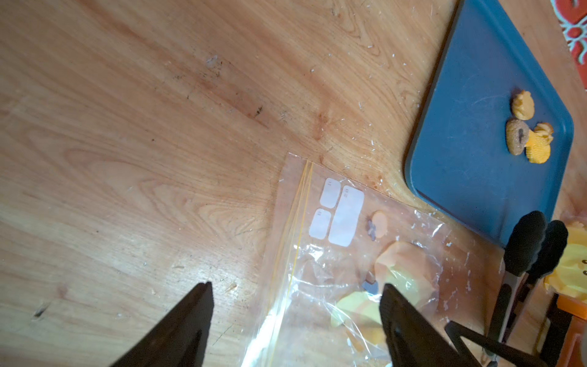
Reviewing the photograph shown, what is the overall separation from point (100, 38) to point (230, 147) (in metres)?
0.10

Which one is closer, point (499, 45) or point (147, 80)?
point (147, 80)

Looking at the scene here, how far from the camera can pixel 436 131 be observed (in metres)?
0.25

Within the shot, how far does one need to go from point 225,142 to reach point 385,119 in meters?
0.17

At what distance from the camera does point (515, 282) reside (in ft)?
1.00

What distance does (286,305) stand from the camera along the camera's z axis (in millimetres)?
194

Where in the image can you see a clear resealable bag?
(334, 242)

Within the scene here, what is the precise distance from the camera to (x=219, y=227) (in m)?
0.17

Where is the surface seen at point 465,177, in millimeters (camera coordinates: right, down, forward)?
(231, 0, 281)

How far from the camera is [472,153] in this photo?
0.927 feet

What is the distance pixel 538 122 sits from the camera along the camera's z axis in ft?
1.16

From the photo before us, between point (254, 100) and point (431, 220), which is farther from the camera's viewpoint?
point (431, 220)

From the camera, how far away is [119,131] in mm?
139

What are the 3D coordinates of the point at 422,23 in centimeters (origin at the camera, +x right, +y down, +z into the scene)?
(14.5, -16.8, 23.9)

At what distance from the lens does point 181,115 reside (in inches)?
6.00

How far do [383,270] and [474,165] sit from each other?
0.637ft

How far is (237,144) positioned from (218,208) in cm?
5.1

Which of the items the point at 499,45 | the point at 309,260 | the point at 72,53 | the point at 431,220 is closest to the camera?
the point at 72,53

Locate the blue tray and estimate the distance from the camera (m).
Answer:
(460, 165), 0.275 m
